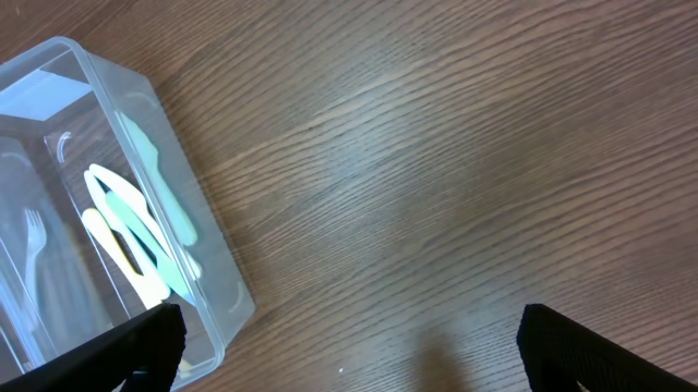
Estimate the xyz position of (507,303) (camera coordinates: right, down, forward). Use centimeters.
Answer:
(16.1, 10.8, 34.9)

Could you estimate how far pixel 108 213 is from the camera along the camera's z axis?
0.409 meters

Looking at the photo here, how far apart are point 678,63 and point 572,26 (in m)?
0.093

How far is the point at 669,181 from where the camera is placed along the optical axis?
31.4 cm

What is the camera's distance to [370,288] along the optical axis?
0.372 m

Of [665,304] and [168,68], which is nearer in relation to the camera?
[665,304]

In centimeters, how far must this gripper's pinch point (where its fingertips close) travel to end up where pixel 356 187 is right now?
27.2

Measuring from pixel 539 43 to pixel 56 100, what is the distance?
48.3cm

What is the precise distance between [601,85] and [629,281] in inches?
7.24

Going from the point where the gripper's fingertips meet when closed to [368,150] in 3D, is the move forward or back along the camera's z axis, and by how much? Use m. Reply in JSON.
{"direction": "forward", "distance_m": 0.262}

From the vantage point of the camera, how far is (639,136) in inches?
12.38

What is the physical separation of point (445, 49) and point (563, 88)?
113 mm

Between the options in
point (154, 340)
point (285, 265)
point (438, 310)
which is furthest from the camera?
point (285, 265)

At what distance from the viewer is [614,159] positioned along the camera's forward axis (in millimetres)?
320

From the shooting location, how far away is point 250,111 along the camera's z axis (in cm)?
37.4

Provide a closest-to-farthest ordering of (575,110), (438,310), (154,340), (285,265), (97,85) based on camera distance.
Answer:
(154,340)
(97,85)
(575,110)
(438,310)
(285,265)

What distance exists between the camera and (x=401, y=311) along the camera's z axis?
1.209 ft

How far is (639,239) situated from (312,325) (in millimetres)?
330

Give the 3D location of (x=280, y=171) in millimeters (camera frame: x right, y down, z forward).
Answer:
(-69, -24, 375)

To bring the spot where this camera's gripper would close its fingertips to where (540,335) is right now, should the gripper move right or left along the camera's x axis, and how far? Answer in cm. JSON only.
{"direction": "right", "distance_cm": 4.7}

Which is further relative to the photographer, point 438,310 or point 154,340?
point 438,310

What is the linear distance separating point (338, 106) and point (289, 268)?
0.591ft

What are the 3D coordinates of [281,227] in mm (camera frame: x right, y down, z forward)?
(-69, 35, 381)

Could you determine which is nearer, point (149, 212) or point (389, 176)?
point (389, 176)

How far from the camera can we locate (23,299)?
0.338 metres

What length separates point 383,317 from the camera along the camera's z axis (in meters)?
0.373

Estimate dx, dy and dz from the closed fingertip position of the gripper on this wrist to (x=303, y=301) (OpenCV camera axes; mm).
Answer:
(-46, 82, 291)
